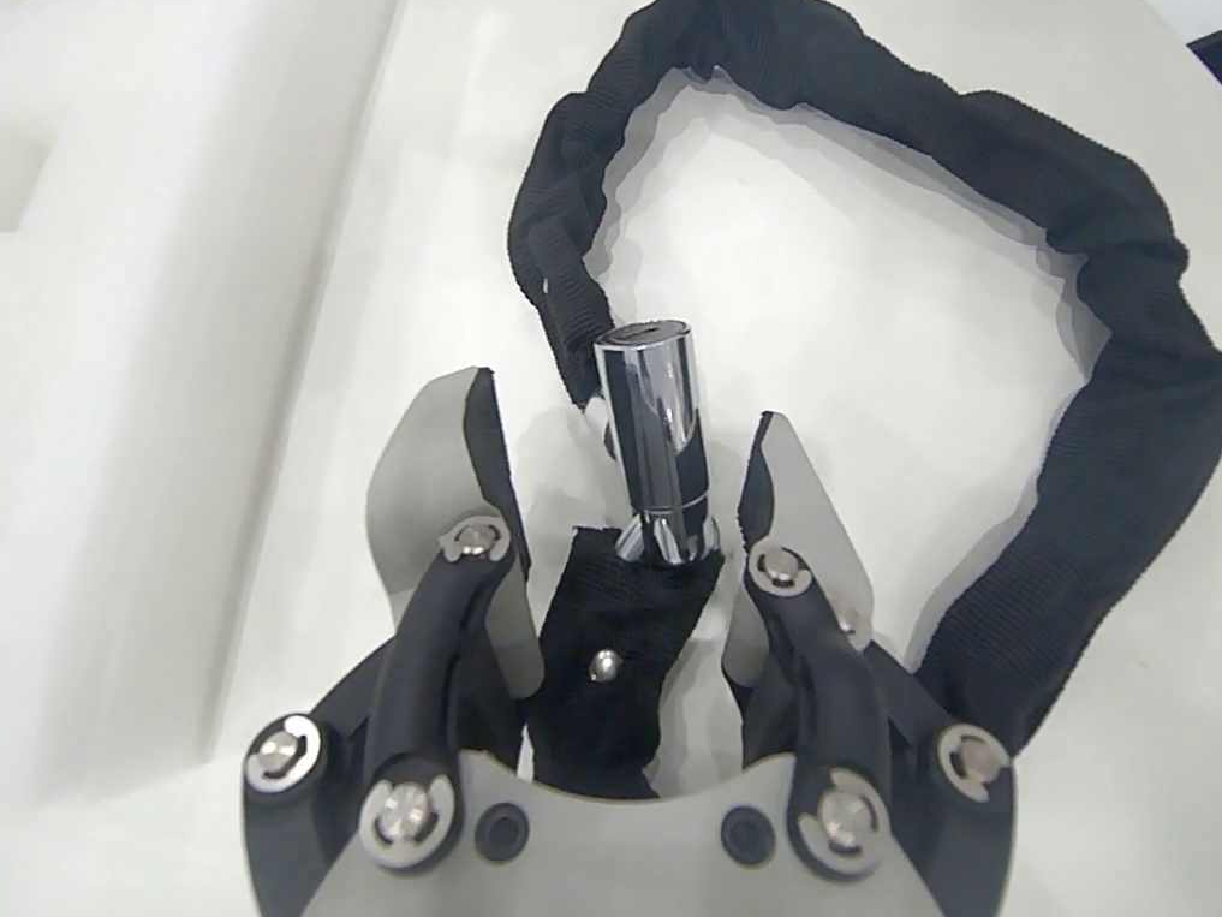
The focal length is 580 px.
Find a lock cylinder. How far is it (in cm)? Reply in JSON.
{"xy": [660, 434], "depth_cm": 10.8}
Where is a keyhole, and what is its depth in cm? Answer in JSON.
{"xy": [647, 332], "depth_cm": 11.1}
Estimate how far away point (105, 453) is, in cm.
11.6
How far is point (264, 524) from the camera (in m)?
0.154
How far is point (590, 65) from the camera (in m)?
0.179
